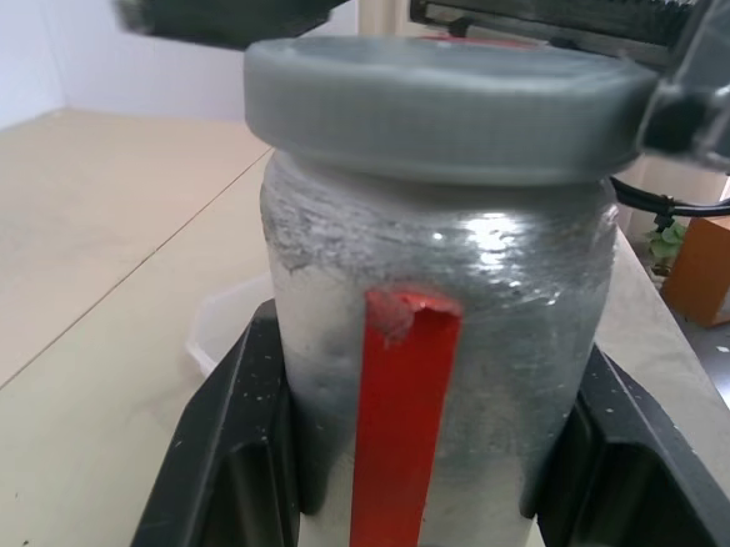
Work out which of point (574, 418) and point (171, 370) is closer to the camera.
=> point (574, 418)
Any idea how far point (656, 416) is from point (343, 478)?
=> about 4.2 cm
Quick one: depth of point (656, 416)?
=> about 6.4 cm
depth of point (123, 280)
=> about 32.0 cm
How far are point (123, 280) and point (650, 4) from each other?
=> about 32.0 cm
